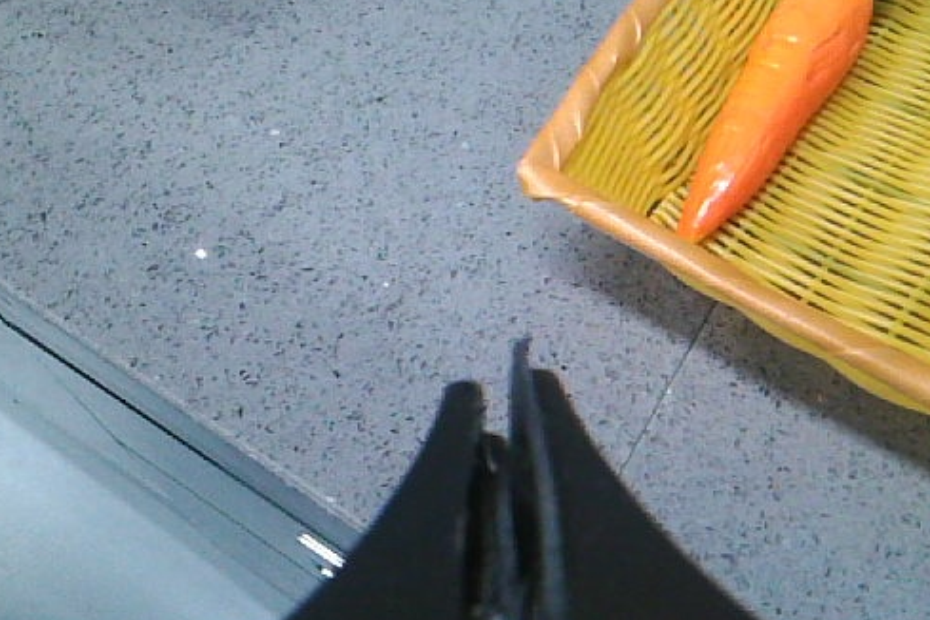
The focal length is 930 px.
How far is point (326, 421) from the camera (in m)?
0.324
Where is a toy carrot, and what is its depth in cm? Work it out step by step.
Pixel: (807, 46)
Endpoints: (765, 22), (847, 71)
Span in pixels = √((847 − 765)² + (71 − 22)²) = 96 px
Physical span ≈ 3.7 cm
Distance = focal length × physical span ÷ span in pixels = 930 × 3.7 ÷ 96 = 35.8 cm
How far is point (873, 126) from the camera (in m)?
0.386
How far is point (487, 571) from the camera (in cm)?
8.8
